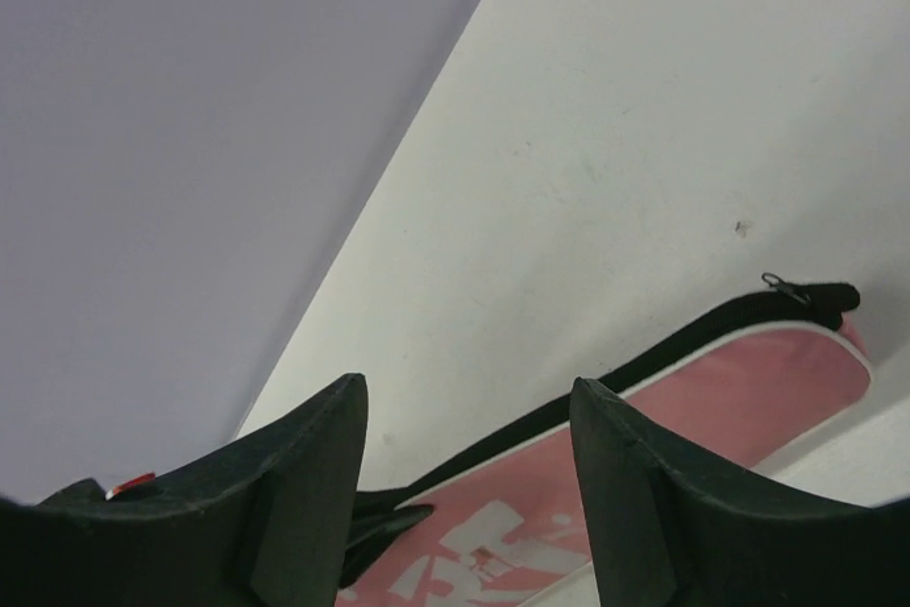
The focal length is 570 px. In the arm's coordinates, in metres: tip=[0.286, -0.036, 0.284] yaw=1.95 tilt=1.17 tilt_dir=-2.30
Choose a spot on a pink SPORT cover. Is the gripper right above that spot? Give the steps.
Pink SPORT cover: pixel (778, 375)
Spot straight below the gripper: (748, 379)
Offset right in the picture ≈ 0.012 m
Offset up in the picture ≈ 0.002 m
Picture right, in the arm's axes = (cos(yaw), sin(yaw)) = (cos(1.95), sin(1.95)) = (-0.370, 0.929)
Picture up, in the arm's axes = (-sin(yaw), cos(yaw)) = (-0.929, -0.370)
Move = offset right × picture right + offset up × picture up = 0.012 × (-0.370, 0.929) + 0.002 × (-0.929, -0.370) = (-0.006, 0.010) m
Target = tip + move = (0.286, -0.036) + (-0.006, 0.010) = (0.280, -0.026) m
Distance to move = √((-0.006)² + 0.010²) = 0.012 m
Lined up (within 0.02 m)? 0.012 < 0.02, so yes
